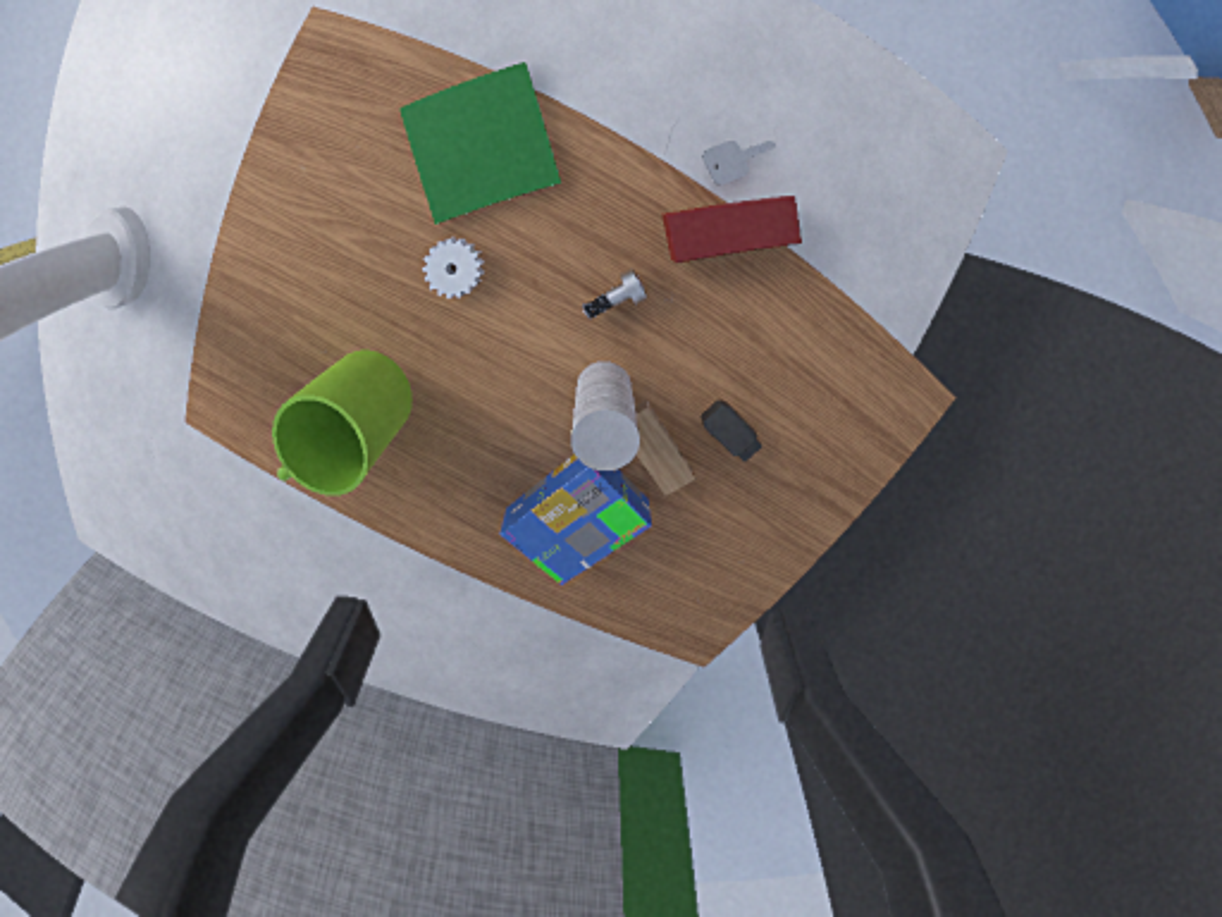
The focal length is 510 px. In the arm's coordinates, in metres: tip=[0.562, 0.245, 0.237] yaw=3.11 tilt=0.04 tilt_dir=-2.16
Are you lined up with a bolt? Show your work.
Bolt: at (616, 294)
Going straight down, the gripper lands at: (587, 332)
Error right in the picture ≈ 0.019 m
Error up in the picture ≈ 0.029 m
Picture right, in the arm's axes = (cos(yaw), sin(yaw)) = (cos(3.11), sin(3.11)) = (-1.000, 0.032)
Picture up, in the arm's axes = (-sin(yaw), cos(yaw)) = (-0.032, -1.000)
Move = error right × picture right + error up × picture up = 0.019 × (-1.000, 0.032) + 0.029 × (-0.032, -1.000) = (-0.020, -0.028) m
New position = tip + move = (0.562, 0.245) + (-0.020, -0.028) = (0.542, 0.217) m
Distance to move = √((-0.020)² + (-0.028)²) = 0.034 m
Lined up (within 0.02 m)? 0.034 ≥ 0.02, so no
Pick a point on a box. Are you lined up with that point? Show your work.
Box: at (576, 519)
Going straight down, the gripper lands at: (587, 332)
Error right in the picture ≈ -0.009 m
Error up in the picture ≈ -0.127 m
Picture right, in the arm's axes = (cos(yaw), sin(yaw)) = (cos(3.11), sin(3.11)) = (-1.000, 0.032)
Picture up, in the arm's axes = (-sin(yaw), cos(yaw)) = (-0.032, -1.000)
Move = error right × picture right + error up × picture up = -0.009 × (-1.000, 0.032) + (-0.127) × (-0.032, -1.000) = (0.013, 0.127) m
New position = tip + move = (0.562, 0.245) + (0.013, 0.127) = (0.575, 0.372) m
Distance to move = √(0.013² + 0.127²) = 0.128 m
Lined up (within 0.02 m)? 0.128 ≥ 0.02, so no
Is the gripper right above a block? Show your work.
Block: at (659, 452)
Going straight down, the gripper lands at: (587, 332)
Error right in the picture ≈ 0.052 m
Error up in the picture ≈ -0.084 m
Picture right, in the arm's axes = (cos(yaw), sin(yaw)) = (cos(3.11), sin(3.11)) = (-1.000, 0.032)
Picture up, in the arm's axes = (-sin(yaw), cos(yaw)) = (-0.032, -1.000)
Move = error right × picture right + error up × picture up = 0.052 × (-1.000, 0.032) + (-0.084) × (-0.032, -1.000) = (-0.049, 0.086) m
New position = tip + move = (0.562, 0.245) + (-0.049, 0.086) = (0.513, 0.331) m
Distance to move = √((-0.049)² + 0.086²) = 0.099 m
Lined up (within 0.02 m)? 0.099 ≥ 0.02, so no
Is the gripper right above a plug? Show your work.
Plug: at (731, 431)
Going straight down, the gripper lands at: (587, 332)
Error right in the picture ≈ 0.102 m
Error up in the picture ≈ -0.066 m
Picture right, in the arm's axes = (cos(yaw), sin(yaw)) = (cos(3.11), sin(3.11)) = (-1.000, 0.032)
Picture up, in the arm's axes = (-sin(yaw), cos(yaw)) = (-0.032, -1.000)
Move = error right × picture right + error up × picture up = 0.102 × (-1.000, 0.032) + (-0.066) × (-0.032, -1.000) = (-0.100, 0.069) m
New position = tip + move = (0.562, 0.245) + (-0.100, 0.069) = (0.462, 0.314) m
Distance to move = √((-0.100)² + 0.069²) = 0.121 m
Lined up (within 0.02 m)? 0.121 ≥ 0.02, so no
